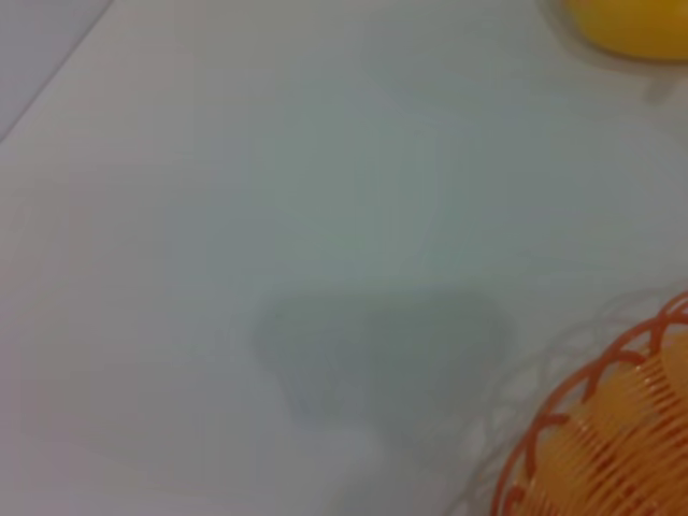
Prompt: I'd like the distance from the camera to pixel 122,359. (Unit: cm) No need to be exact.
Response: I'd say 30 centimeters.

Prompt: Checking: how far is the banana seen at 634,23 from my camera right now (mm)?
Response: Its depth is about 330 millimeters.

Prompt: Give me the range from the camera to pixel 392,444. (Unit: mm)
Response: It's roughly 259 millimeters from the lens.

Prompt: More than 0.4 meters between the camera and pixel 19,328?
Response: No.

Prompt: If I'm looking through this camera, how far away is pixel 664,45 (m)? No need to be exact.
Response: The camera is 0.33 meters from pixel 664,45.

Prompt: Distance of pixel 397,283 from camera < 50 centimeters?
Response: Yes.

